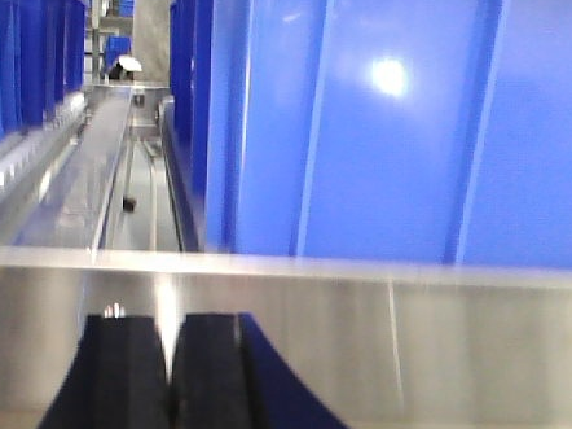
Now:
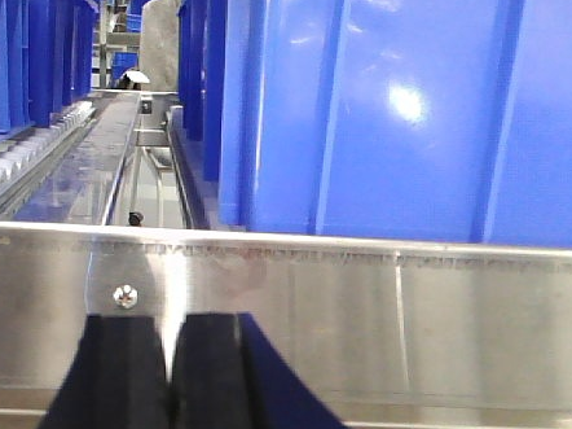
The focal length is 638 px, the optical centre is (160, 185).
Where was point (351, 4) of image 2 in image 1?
[331, 31]
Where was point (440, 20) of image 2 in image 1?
[418, 44]
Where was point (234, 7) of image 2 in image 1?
[219, 33]
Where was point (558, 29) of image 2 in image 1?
[532, 50]
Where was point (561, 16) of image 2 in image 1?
[534, 37]
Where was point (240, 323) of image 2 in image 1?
on the gripper
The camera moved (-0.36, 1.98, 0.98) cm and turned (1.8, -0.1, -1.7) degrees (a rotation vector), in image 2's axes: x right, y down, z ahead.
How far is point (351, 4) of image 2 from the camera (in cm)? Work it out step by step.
Match in image 1: (331, 31)
Lens distortion: small
Corrected for the turn = (331, 31) rotated by (-1.8, 0.1, 1.7) degrees = (335, 57)
Parallax in y = 57 − 4 = 53 px
Pixels from centre = 57 − 185 = -128 px
Depth = (focal length × move down − pixels from centre × move ahead) ÷ parallax = (638 × 1.98 − (-128) × 0.98) ÷ 53 = (1263.24 − (-125.44)) ÷ 53 = 1388.68 ÷ 53 = 26.2 cm
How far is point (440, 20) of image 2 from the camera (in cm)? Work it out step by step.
Match in image 1: (418, 44)
Lens distortion: small
Corrected for the turn = (418, 44) rotated by (-1.8, 0.1, 1.7) degrees = (421, 72)
Parallax in y = 72 − 20 = 52 px
Pixels from centre = 72 − 185 = -113 px
Depth = (focal length × move down − pixels from centre × move ahead) ÷ parallax = (638 × 1.98 − (-113) × 0.98) ÷ 52 = (1263.24 − (-110.74)) ÷ 52 = 1373.98 ÷ 52 = 26.4 cm
